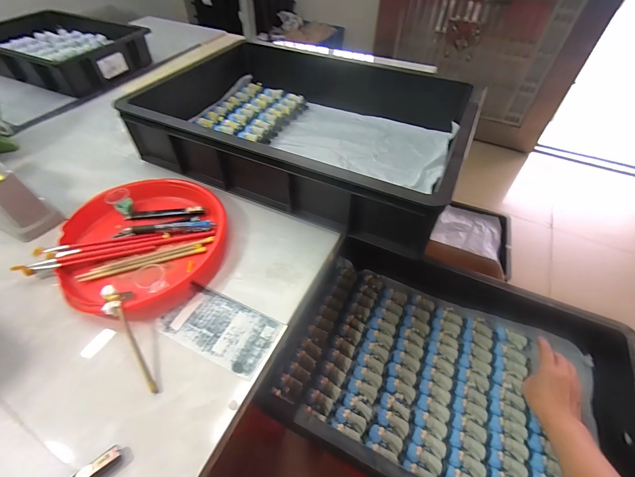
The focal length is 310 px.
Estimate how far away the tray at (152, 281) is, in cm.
46.4
